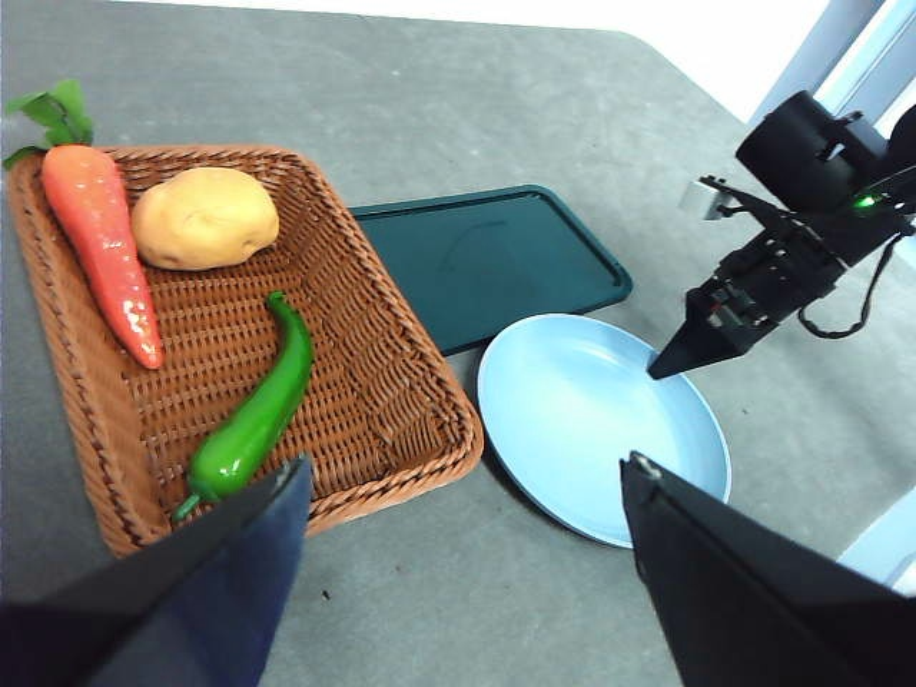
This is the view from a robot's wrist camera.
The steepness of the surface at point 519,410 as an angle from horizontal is 5 deg.
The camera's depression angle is 45 deg.
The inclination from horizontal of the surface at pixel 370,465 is 5 deg.
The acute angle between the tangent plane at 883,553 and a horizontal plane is 2 deg.
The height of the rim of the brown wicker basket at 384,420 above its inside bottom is 5.3 cm.
